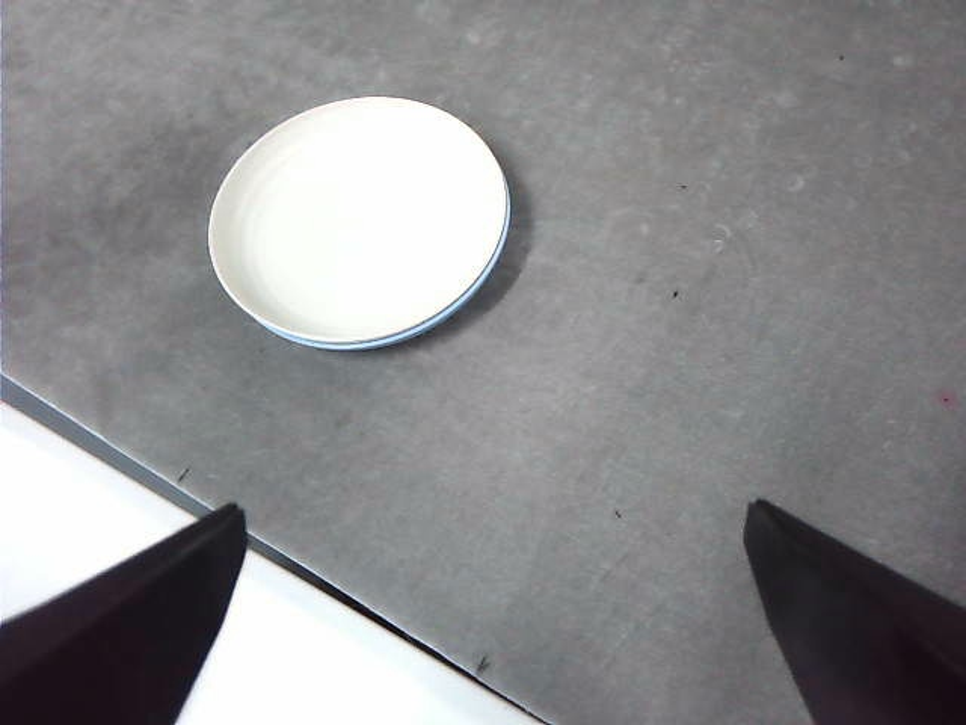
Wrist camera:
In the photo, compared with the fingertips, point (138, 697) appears lower.
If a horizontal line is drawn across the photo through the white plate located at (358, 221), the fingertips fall below it.
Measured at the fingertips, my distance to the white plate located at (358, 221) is 40.0 cm.
